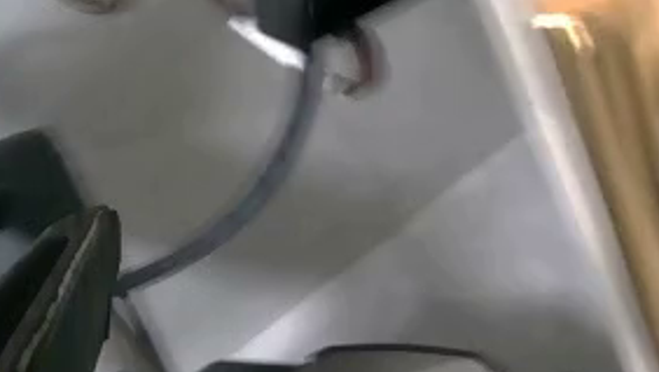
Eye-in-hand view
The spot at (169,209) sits 832 mm from the camera.
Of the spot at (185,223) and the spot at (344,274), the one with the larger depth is the spot at (344,274).
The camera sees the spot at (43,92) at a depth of 696 mm.
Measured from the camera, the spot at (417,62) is 798 mm away.
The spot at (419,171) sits 901 mm from the camera.
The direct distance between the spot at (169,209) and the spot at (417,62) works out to 308 mm.
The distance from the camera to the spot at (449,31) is 790 mm.
